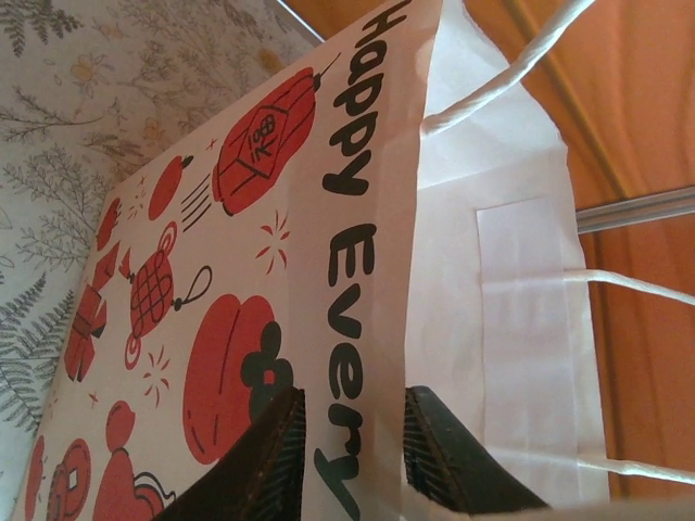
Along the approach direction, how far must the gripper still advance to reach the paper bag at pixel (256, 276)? 4.5 cm
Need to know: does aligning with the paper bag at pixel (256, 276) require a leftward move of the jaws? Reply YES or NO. YES
